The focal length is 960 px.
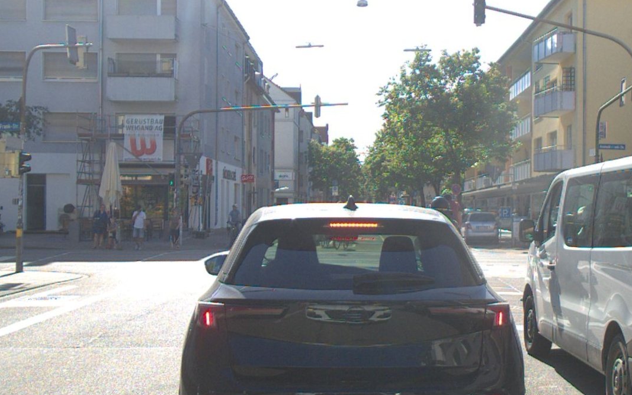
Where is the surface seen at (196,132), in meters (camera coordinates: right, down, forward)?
(-5.80, -3.03, 47.15)

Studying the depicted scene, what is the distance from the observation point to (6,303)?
16.1 metres

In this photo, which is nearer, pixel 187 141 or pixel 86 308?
pixel 86 308

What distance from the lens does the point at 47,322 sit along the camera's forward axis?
1343cm

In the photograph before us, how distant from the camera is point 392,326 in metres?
4.45

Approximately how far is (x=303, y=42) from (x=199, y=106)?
5896 millimetres

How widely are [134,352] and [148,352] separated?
0.15 m

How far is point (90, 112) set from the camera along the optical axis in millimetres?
47497

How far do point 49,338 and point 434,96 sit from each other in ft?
143

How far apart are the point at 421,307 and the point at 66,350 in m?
6.96

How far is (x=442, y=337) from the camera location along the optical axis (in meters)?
4.51

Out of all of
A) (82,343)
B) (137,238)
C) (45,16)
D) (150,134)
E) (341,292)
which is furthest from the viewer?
(45,16)

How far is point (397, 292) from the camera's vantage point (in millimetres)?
4569

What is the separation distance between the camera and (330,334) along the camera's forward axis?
447 cm

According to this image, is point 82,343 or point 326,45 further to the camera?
point 326,45

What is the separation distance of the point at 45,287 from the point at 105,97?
29.1 m

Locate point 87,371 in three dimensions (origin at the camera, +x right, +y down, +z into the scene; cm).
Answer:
(-216, 158, 924)

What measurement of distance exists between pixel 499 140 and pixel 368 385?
52926mm

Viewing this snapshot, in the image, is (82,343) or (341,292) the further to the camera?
(82,343)

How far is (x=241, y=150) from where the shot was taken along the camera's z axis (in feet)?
207

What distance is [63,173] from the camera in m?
47.5

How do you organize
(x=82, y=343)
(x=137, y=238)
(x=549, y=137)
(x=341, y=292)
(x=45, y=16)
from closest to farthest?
(x=341, y=292) → (x=82, y=343) → (x=137, y=238) → (x=45, y=16) → (x=549, y=137)

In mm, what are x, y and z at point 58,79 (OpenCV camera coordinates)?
(-12580, -5500, 47804)
